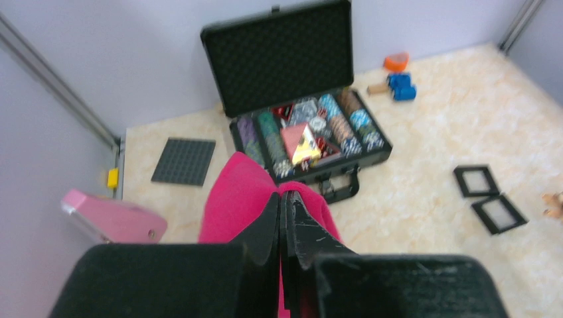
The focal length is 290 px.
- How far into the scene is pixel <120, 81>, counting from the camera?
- Roughly 0.660 m.
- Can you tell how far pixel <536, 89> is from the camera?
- Estimated at 0.754 m.
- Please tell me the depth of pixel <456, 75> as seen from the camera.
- That's 0.801 m.
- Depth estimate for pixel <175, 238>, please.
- The camera is 0.603 m from pixel <175, 238>.
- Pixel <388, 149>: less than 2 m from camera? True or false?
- True.
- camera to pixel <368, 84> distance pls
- I'd say 0.807 m.
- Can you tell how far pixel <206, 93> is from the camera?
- Estimated at 0.753 m.
